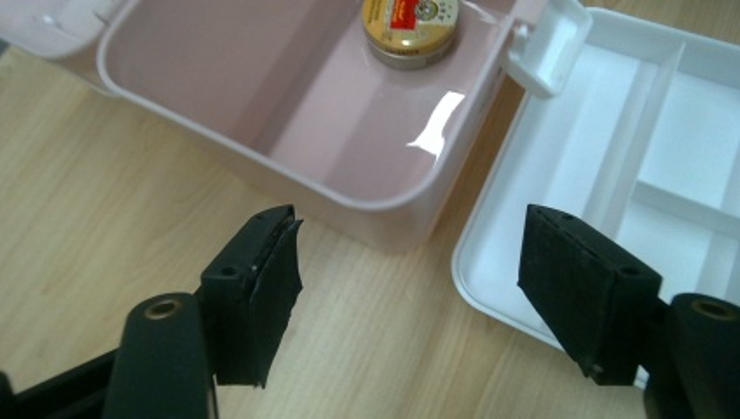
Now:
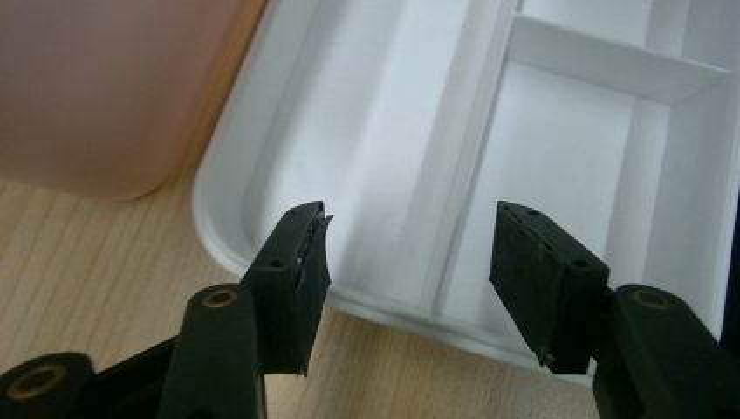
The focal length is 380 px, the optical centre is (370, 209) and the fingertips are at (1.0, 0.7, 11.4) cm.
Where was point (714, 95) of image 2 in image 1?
out of view
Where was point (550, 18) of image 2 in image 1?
[659, 184]
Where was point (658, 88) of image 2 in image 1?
[731, 229]
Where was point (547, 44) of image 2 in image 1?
[657, 197]
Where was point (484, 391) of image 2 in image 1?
[597, 397]
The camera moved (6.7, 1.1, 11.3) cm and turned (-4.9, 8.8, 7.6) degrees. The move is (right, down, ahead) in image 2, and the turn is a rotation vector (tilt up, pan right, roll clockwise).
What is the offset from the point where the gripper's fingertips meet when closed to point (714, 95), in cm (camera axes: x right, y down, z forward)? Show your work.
In image 1: out of view, so can't triangulate
Estimated depth ≈ 14.1 cm
Right of the camera ≈ 12.9 cm
Down from the camera ≈ -4.3 cm
From the fingertips = (right, down, depth) - fingertips = (12.9, -4.3, 14.1) - (1.0, 0.7, 11.4) = (11.9, -5.0, 2.7) cm
Between the fingers? no
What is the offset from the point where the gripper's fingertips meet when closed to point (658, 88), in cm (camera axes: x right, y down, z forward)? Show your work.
In image 1: (731, 229)
Lens distortion: small
Without the rotation = (731, 229) rotated by (4.9, -8.8, -7.6) degrees = (632, 157)
Shift in y = 157 - 88 = 69 px
Pixels from centre = 157 - 209 = -52 px
Depth = (focal length * move down - pixels from centre * move ahead) / shift = (380 * 1.1 - (-52) * 11.3) / 69 = (418 - (-587.6)) / 69 = 1005.6 / 69 = 14.6 cm
Right of the camera = (x - centre x) * depth / focal length = (658 - 370) * 14.6 / 380 = 11.1 cm
Down from the camera = (y - centre y) * depth / focal length = (88 - 209) * 14.6 / 380 = -4.6 cm
From the fingertips = (right, down, depth) - fingertips = (11.1, -4.6, 14.6) - (1.0, 0.7, 11.4) = (10.1, -5.3, 3.2) cm
Between the fingers? no
